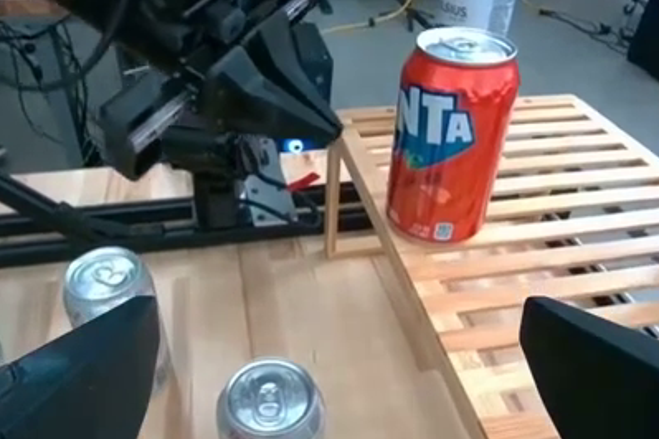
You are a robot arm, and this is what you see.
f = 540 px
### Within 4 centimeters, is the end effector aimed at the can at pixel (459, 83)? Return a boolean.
False

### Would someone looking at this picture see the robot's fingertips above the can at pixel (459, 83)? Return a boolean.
False.

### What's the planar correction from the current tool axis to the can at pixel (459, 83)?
2.8 inches right / 1.2 inches up.

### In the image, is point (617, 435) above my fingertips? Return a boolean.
False.

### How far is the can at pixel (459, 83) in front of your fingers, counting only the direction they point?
8.0 inches.

